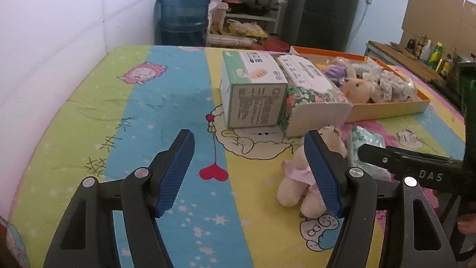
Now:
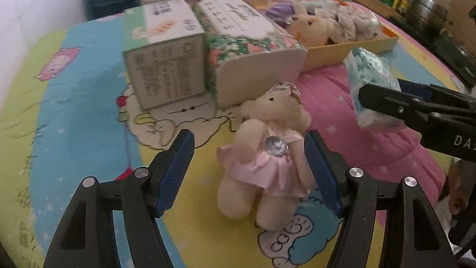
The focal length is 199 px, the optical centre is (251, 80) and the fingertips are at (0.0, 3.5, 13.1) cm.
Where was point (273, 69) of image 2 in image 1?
[327, 116]
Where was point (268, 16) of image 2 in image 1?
[327, 75]
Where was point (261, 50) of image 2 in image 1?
[323, 101]
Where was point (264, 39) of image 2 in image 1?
[325, 93]
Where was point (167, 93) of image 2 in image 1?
[251, 120]
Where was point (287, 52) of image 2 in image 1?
[339, 105]
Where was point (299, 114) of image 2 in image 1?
[338, 144]
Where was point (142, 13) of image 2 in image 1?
[240, 58]
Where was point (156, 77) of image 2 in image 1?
[248, 106]
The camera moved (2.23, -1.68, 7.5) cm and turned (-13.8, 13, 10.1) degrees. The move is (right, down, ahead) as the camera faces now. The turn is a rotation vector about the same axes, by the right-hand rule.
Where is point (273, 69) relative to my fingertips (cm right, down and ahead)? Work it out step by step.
Same point in image 1: (327, 116)
Lens distortion: too large to triangulate
Depth: about 16.7 cm
Right of the camera = (x - centre x) * depth / focal length = (273 - 251) * 16.7 / 199 = 1.8 cm
Down from the camera = (y - centre y) * depth / focal length = (69 - 80) * 16.7 / 199 = -0.9 cm
Offset = (right, down, depth) - fingertips = (1.8, -0.9, 16.7) - (0.0, 3.5, 13.1) = (1.8, -4.4, 3.6) cm
Between the fingers? no
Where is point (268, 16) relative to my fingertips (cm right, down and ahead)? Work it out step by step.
Same point in image 1: (327, 75)
Lens distortion: small
With the camera's turn undone = (327, 75) rotated by (13.8, -13, -10.1) degrees = (275, 18)
Shift in x = 275 - 268 = 7 px, too small to triangulate
Depth: about 25.5 cm
Right of the camera: about 2.3 cm
Down from the camera: about -8.5 cm
Offset = (right, down, depth) - fingertips = (2.3, -8.5, 25.5) - (0.0, 3.5, 13.1) = (2.3, -12.0, 12.4) cm
Between the fingers? no
